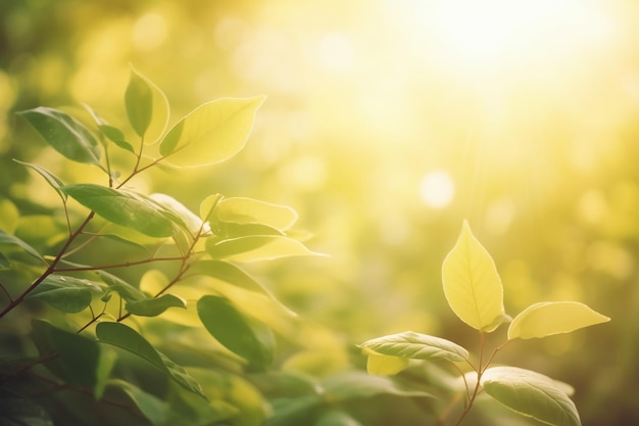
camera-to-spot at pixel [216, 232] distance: 0.413 meters
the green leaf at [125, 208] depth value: 0.380 meters
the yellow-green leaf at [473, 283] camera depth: 0.404 meters
